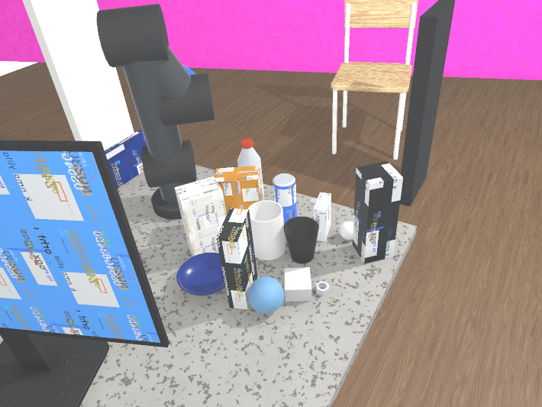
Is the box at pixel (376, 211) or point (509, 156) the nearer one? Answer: the box at pixel (376, 211)
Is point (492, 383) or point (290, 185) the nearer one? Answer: point (290, 185)
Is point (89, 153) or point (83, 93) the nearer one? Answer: point (89, 153)
